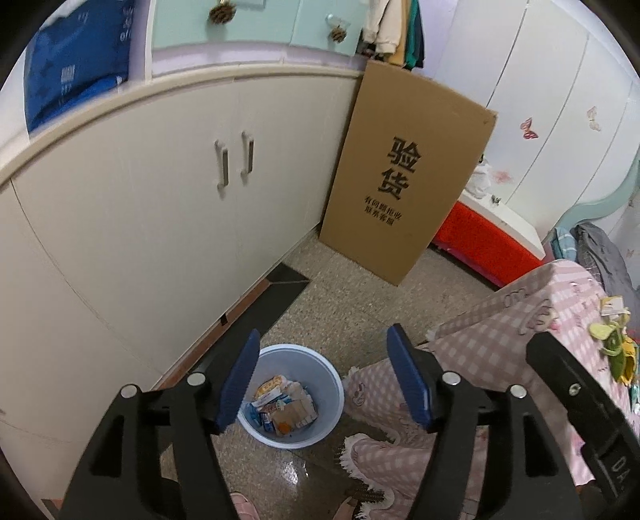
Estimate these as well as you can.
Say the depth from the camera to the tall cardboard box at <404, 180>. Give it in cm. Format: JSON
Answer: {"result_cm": 77.6}
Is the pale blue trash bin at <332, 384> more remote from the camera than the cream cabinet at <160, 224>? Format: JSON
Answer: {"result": true}
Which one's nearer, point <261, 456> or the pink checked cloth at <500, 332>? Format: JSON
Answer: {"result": "pink checked cloth at <500, 332>"}
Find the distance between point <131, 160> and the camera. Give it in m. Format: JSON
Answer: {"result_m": 0.244}
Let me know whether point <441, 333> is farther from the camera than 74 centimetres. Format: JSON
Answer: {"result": false}
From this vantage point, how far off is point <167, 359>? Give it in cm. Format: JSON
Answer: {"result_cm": 56.3}
